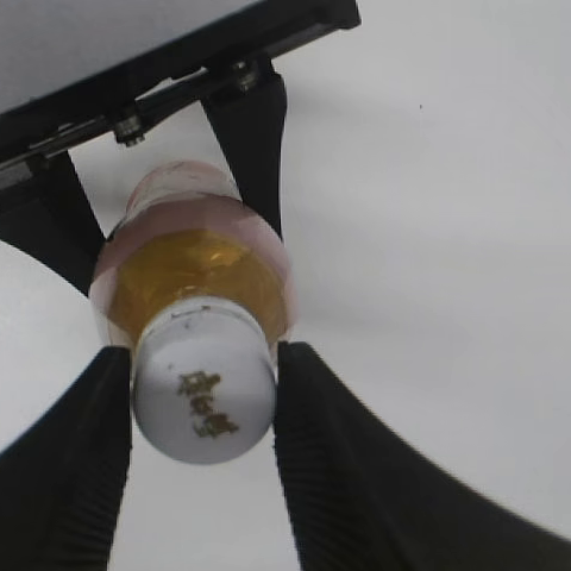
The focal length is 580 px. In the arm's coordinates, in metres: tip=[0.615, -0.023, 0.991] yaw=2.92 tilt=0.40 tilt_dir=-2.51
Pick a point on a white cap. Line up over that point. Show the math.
White cap: at (205, 396)
Spot straight below the gripper: (207, 386)
Error right in the image ≈ -0.003 m
Error up in the image ≈ 0.001 m
Image right, in the arm's axes = (cos(yaw), sin(yaw)) = (cos(2.92), sin(2.92)) = (-0.976, 0.220)
Image up, in the arm's axes = (-sin(yaw), cos(yaw)) = (-0.220, -0.976)
Move = error right × image right + error up × image up = -0.003 × (-0.976, 0.220) + 0.001 × (-0.220, -0.976) = (0.003, -0.002) m
Target = tip + move = (0.615, -0.023) + (0.003, -0.002) = (0.618, -0.025) m
Length of the move = √(0.003² + (-0.002)²) = 0.004 m
Already lined up (within 0.02 m)? 0.004 < 0.02, so yes
